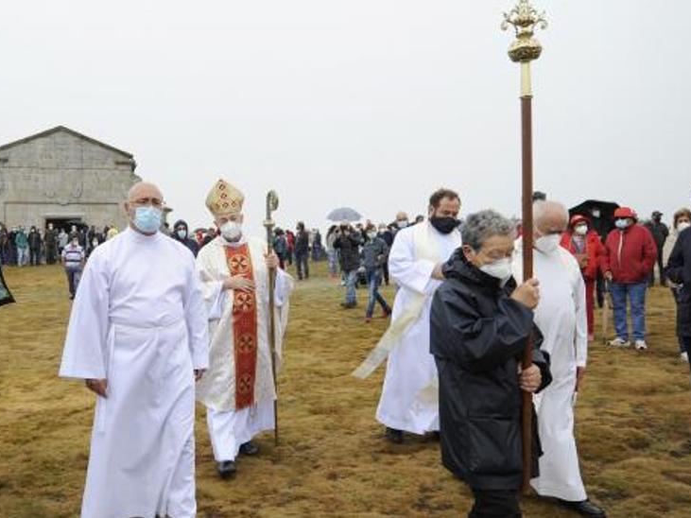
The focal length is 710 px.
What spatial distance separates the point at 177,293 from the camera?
4106 mm

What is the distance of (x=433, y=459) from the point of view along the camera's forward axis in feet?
17.1

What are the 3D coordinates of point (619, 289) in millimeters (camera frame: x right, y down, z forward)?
(3701, 421, 10264)

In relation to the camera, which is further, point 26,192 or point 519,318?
point 26,192

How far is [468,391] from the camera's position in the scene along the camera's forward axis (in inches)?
122

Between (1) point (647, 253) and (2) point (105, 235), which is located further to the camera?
(2) point (105, 235)

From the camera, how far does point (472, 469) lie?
3045 millimetres

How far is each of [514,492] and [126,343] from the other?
2.16 m

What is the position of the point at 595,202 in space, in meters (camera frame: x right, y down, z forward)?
(4.33, -0.99, 13.15)

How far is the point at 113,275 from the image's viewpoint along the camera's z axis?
155 inches

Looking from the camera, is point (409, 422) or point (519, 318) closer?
point (519, 318)

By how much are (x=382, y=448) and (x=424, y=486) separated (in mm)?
860

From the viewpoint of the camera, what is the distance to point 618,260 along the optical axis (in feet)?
32.2

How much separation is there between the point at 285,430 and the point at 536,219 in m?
2.87

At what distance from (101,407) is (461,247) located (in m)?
2.18

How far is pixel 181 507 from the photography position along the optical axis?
389 cm

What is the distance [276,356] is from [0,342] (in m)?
7.67

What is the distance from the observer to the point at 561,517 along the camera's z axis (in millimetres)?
4212

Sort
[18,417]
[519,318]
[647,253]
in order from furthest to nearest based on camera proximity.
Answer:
[647,253], [18,417], [519,318]

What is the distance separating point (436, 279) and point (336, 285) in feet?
48.1

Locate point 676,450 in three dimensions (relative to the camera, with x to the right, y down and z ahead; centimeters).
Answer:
(238, 140, 553)

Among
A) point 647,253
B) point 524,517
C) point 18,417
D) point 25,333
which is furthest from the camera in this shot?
point 25,333

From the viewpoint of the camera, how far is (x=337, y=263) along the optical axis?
2519 cm
